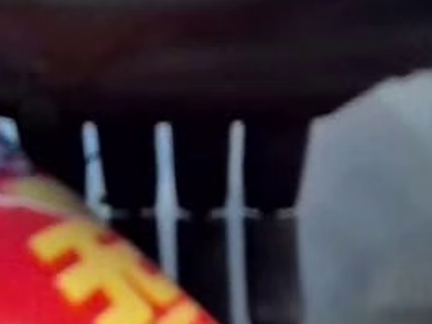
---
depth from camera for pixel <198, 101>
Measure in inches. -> 3.2 in
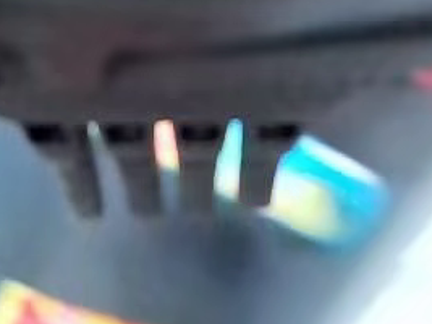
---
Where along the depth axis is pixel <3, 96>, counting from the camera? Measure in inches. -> 2.9 in
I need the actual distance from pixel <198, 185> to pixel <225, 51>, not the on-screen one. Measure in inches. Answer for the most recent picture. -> 2.6 in
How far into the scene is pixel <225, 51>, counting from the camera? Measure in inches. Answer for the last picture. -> 2.4 in
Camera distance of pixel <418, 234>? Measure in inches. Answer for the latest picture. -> 10.8 in
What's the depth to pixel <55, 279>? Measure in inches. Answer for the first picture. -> 3.0 in
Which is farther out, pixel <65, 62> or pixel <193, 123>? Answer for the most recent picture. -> Pixel <193, 123>
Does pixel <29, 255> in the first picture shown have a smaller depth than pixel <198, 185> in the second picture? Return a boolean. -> True
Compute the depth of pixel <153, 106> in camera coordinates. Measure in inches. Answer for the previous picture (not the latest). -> 3.3 in
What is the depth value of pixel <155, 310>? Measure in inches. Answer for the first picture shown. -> 3.3 in
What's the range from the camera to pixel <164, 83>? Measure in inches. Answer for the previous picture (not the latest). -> 2.9 in
